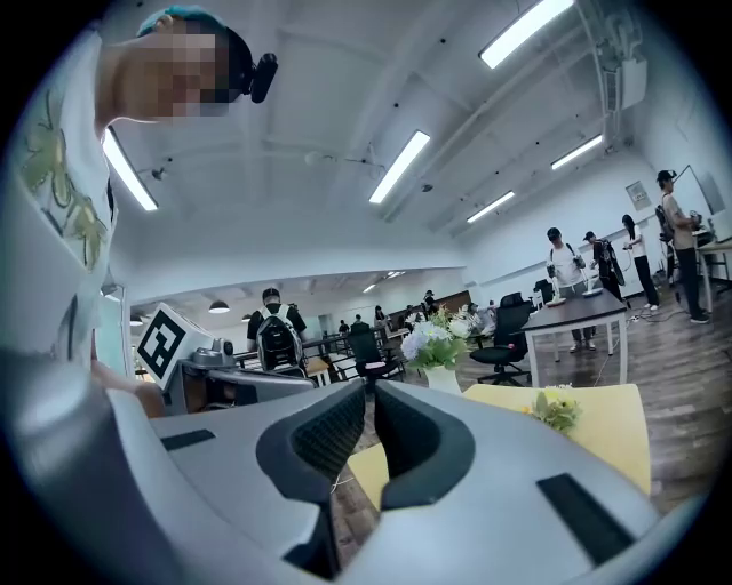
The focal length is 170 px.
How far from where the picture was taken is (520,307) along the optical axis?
1829 millimetres

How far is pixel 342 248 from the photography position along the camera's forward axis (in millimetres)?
3719

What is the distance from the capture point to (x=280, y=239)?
10.377 ft

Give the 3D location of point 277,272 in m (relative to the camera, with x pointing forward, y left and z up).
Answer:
(2.991, 1.705, 0.426)

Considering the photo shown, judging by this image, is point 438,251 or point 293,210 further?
point 438,251

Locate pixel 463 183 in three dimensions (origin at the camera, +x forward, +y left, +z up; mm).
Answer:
(3444, -2276, 2700)

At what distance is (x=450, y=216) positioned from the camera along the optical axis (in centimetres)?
464.1

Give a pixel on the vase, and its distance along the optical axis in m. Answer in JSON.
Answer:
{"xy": [443, 381], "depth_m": 0.402}

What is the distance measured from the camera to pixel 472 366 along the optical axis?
2769 mm

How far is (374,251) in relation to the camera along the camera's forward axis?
4.074 m

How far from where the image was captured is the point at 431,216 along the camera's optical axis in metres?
4.737

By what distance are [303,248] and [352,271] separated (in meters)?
1.128

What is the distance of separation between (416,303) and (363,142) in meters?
5.436

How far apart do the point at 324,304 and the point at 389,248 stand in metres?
3.424

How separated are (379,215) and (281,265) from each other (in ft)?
9.249

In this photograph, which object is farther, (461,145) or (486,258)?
(486,258)

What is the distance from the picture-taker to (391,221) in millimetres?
4406

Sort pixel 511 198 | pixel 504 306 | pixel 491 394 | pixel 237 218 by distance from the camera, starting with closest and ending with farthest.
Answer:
pixel 491 394 < pixel 504 306 < pixel 237 218 < pixel 511 198
